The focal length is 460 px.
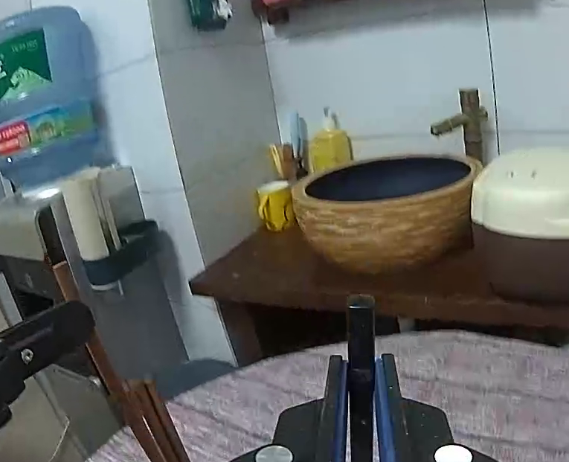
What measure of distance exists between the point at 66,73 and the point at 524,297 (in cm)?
99.5

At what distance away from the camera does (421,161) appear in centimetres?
99.1

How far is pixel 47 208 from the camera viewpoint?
2.769 ft

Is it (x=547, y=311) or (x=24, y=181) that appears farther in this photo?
(x=24, y=181)

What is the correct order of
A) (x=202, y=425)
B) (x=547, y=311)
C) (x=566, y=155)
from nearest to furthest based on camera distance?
(x=202, y=425)
(x=547, y=311)
(x=566, y=155)

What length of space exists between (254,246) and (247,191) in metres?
0.154

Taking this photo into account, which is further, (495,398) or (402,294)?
(402,294)

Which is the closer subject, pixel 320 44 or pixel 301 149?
pixel 320 44

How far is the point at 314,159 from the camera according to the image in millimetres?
1165

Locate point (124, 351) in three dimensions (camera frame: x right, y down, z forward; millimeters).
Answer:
(-390, 279, 1022)

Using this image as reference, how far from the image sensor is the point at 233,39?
1.084 metres

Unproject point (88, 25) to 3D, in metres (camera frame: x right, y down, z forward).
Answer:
(-0.488, -0.488, 0.952)

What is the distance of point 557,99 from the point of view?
867mm

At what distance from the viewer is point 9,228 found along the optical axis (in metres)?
0.896

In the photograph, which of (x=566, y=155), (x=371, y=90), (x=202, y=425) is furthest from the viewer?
(x=371, y=90)

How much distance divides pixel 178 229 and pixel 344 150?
45.9cm

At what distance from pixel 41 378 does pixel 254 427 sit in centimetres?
92.5

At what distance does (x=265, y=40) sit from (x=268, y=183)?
1.306 ft

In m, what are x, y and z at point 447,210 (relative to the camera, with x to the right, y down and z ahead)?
(0.271, -0.037, 0.731)

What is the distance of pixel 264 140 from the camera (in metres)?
1.217

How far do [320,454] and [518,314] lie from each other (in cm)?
63.8

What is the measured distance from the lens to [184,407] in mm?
569

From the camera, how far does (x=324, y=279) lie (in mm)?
851
